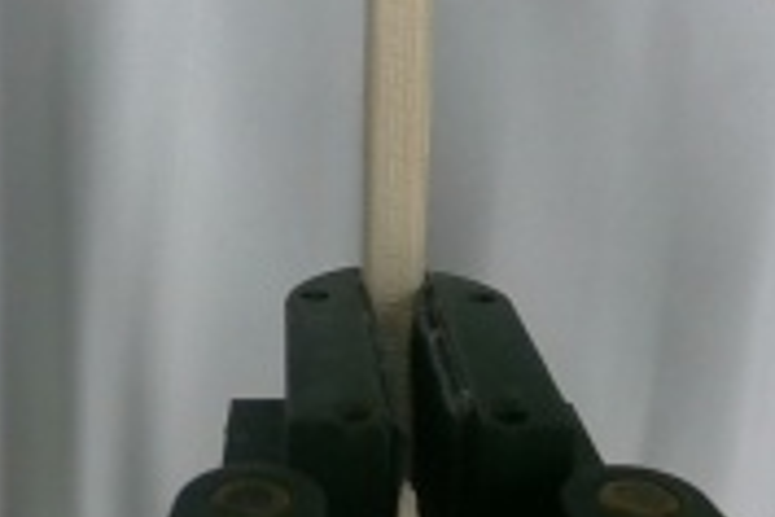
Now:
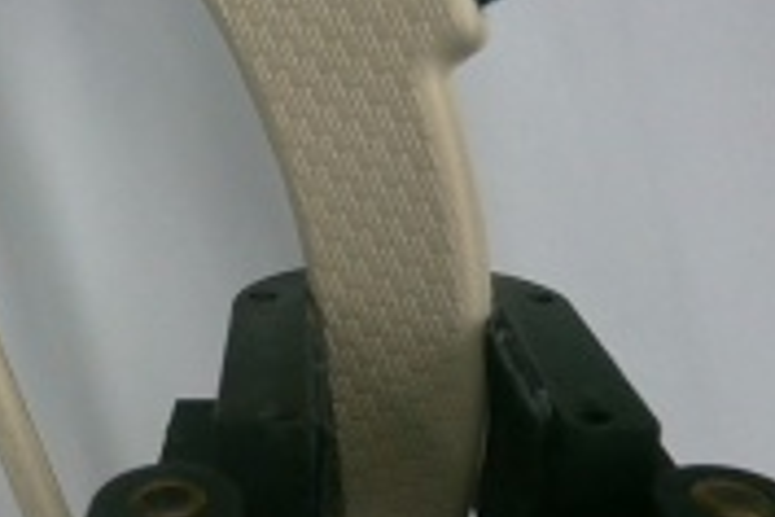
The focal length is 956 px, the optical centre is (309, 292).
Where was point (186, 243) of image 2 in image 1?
[473, 21]
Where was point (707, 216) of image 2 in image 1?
out of view
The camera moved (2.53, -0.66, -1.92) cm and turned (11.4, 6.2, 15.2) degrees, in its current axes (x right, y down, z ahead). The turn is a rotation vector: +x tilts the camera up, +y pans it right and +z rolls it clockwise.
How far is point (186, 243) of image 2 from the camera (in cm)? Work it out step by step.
Match in image 1: (473, 21)
Lens distortion: small
Corrected for the turn = (473, 21) rotated by (-11.4, -6.2, -15.2) degrees = (316, 199)
Shift in x = 316 - 186 = 130 px
Pixels from centre = 316 - 309 = 7 px
Depth = (focal length × move right - pixels from centre × move ahead) / shift = (956 × 2.53 - 7 × (-1.92)) / 130 = (2418.68 - (-13.44)) / 130 = 2432.12 / 130 = 18.7 cm
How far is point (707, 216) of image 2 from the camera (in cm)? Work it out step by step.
Match in image 1: out of view, so can't triangulate
Depth by eye ≈ 22.9 cm
